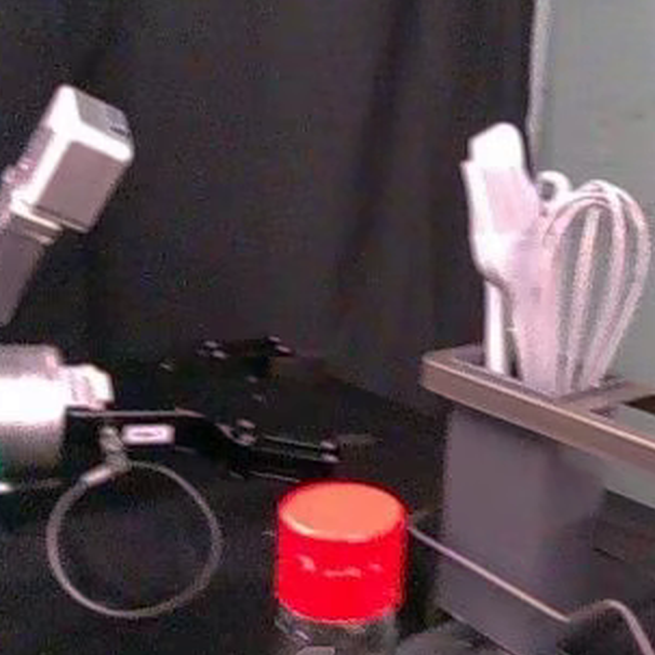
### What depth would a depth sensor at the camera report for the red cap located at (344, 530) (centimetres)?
~18.9 cm

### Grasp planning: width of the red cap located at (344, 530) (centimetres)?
~2.8 cm

